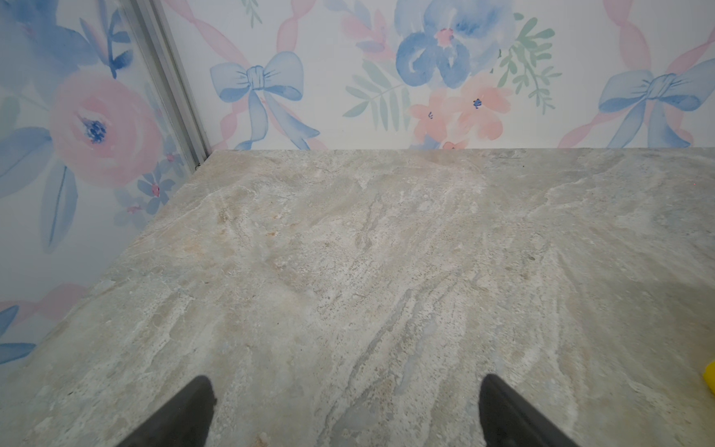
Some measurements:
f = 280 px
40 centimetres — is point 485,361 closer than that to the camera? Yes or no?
Yes
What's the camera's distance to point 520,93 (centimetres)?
41.5 centimetres
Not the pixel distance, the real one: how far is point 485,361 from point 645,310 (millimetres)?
145 millimetres
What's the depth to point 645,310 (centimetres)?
22.7 centimetres
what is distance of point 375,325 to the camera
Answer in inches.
8.6 inches
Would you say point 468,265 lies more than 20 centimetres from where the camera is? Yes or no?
Yes
